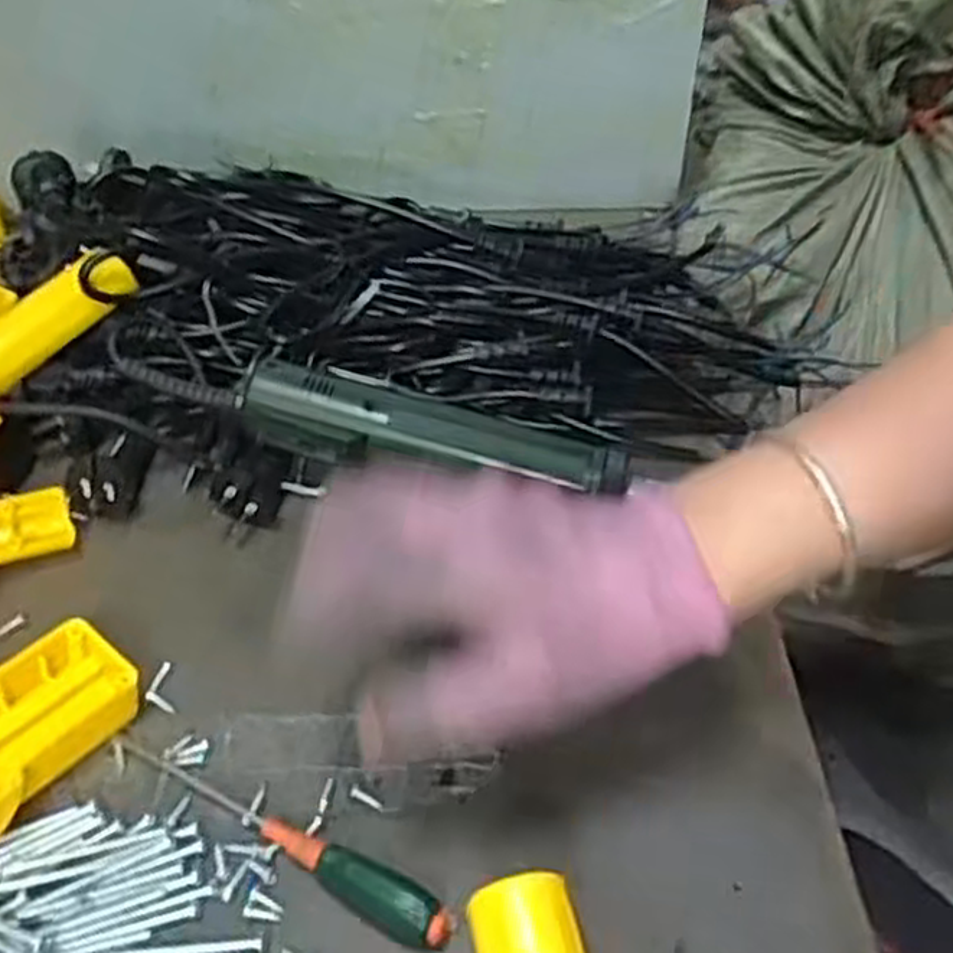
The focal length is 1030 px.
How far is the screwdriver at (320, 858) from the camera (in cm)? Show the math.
Edge pixels: (124, 739), (442, 950)
True size parallel to the image plane ≈ 14.0 cm
Size in the image = √((442 - 124)² + (950 - 739)²) = 382 px
Depth = focal length · true size / size in the image = 1030 · 14.0 / 382 = 37.7 cm
